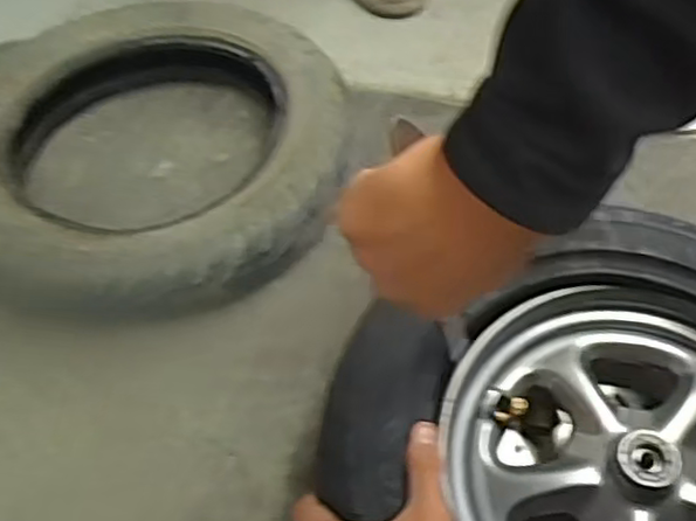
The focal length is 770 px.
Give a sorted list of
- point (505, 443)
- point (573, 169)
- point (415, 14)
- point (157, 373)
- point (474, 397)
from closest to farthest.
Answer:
1. point (573, 169)
2. point (474, 397)
3. point (505, 443)
4. point (157, 373)
5. point (415, 14)

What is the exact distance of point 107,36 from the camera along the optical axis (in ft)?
2.770

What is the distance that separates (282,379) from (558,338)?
22.5cm

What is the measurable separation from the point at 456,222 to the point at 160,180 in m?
0.535

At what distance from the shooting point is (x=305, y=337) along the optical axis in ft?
2.158

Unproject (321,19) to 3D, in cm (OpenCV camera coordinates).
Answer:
(-3.4, -31.0, 99.6)

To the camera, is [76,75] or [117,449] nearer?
[117,449]

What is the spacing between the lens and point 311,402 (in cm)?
62.3

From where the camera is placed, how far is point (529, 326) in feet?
1.829

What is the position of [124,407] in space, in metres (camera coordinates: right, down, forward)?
(-0.180, 0.119, 0.641)

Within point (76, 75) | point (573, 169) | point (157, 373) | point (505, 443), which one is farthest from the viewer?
point (76, 75)

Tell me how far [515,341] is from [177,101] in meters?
0.508

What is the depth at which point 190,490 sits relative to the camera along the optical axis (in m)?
0.590

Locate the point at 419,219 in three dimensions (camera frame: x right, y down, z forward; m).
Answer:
(0.030, -0.018, 0.325)

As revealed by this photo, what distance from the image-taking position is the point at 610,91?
0.822ft

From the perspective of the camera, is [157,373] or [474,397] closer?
[474,397]

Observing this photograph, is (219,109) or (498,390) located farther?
(219,109)

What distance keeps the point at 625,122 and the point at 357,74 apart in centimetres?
66.7

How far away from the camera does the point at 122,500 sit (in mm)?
590

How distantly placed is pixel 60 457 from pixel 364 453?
281mm

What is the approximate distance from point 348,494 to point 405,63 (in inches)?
23.00

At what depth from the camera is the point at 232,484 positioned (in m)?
0.590

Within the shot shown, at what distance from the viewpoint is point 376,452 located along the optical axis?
463 mm
